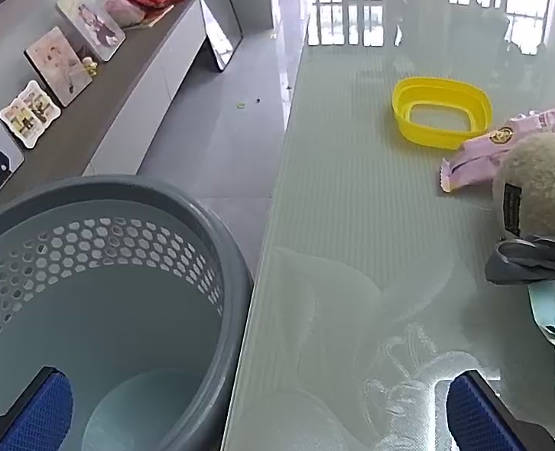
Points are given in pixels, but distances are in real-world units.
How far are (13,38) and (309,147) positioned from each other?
1134 mm

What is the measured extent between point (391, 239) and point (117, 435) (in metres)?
0.358

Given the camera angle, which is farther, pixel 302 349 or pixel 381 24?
pixel 381 24

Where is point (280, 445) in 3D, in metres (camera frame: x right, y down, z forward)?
(0.002, 0.090, 0.178)

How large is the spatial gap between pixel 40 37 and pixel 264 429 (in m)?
1.354

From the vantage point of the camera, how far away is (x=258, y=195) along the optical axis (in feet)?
4.644

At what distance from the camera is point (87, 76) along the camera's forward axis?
1220 millimetres

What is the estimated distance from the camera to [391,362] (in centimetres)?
20.0

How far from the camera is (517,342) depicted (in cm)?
19.9

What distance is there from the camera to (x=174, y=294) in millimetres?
403

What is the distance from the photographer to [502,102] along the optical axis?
0.346m

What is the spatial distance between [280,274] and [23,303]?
0.269 metres

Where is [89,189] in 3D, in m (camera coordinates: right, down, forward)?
(-0.148, -0.029, 0.349)

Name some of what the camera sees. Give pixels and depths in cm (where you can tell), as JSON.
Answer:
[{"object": "yellow ring lid", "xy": [439, 111]}, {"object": "beige fuzzy ball", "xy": [552, 189], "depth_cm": 18.5}, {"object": "grey perforated bin", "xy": [77, 342], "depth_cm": 42.3}, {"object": "pink wrapper", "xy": [489, 154], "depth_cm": 25.8}]

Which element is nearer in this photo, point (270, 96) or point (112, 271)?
point (112, 271)

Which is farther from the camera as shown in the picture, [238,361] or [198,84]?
[198,84]

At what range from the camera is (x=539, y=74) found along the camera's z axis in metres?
0.381

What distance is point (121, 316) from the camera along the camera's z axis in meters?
0.433
